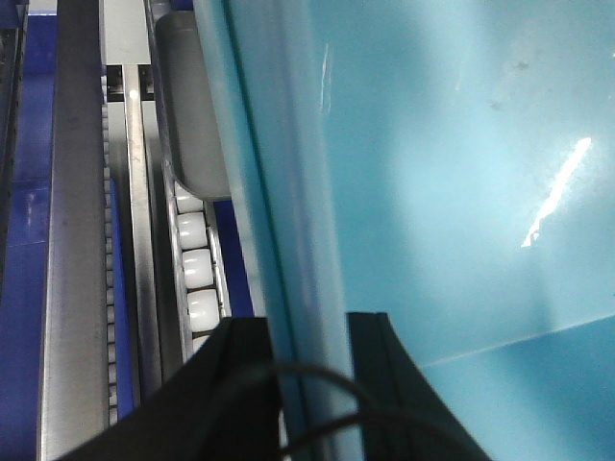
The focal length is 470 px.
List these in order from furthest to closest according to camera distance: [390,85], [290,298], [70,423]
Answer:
1. [70,423]
2. [390,85]
3. [290,298]

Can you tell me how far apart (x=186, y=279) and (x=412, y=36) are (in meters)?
0.27

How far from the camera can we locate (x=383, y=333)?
0.09 meters

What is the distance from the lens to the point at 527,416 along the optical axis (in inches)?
8.04

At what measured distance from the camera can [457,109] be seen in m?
0.21

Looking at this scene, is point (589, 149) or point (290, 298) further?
point (589, 149)

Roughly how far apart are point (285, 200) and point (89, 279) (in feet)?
0.94

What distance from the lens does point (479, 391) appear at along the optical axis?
0.21m

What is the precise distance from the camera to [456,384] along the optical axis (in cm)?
21.8

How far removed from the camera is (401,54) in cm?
20.7

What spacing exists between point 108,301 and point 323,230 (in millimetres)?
291

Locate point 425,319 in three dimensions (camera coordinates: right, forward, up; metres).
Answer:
(0.058, 0.217, -0.050)

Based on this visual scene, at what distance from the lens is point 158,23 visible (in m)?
0.50

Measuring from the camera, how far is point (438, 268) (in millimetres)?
211

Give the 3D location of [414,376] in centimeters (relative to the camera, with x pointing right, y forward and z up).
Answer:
(2.1, 8.3, -2.9)

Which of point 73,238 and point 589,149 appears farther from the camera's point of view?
point 73,238
